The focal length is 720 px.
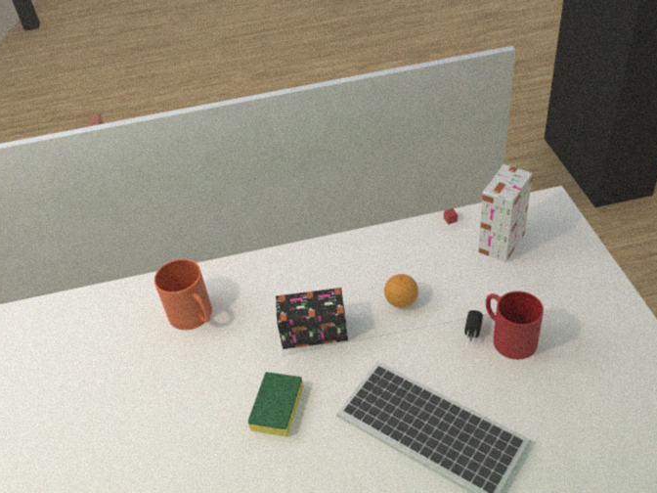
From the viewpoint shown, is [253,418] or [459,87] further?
[459,87]

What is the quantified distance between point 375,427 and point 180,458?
13.26 inches

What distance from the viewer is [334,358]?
135.2 cm

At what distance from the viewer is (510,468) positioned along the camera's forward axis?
114.7 cm

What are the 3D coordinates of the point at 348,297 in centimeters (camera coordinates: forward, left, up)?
(145.6, -4.1, -10.4)

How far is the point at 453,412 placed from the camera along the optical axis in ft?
4.023

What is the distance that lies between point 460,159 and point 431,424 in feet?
3.109

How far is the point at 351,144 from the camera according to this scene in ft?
6.106

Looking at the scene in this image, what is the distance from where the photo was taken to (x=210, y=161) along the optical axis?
1.809 metres

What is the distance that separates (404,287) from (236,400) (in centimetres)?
37.9

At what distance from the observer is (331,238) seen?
1.588 metres

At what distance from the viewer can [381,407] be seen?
1.246 meters

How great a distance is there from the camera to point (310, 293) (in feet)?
4.466

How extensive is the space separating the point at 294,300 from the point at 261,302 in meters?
0.139

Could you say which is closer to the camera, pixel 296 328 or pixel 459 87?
pixel 296 328

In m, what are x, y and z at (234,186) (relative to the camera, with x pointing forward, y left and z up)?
(1.875, 0.245, 0.156)
